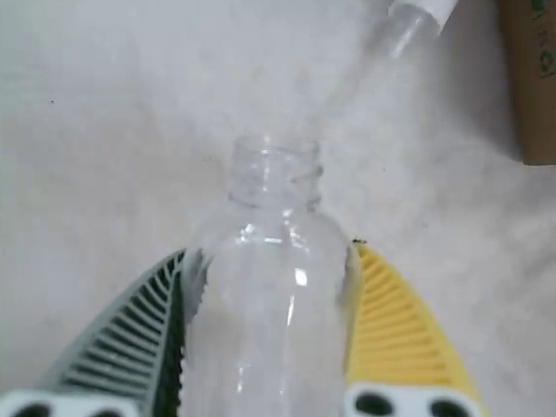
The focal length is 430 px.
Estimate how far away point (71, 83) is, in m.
0.199
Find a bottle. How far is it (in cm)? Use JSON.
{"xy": [272, 335], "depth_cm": 11.3}
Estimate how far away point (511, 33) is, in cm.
17.6
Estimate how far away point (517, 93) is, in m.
0.178
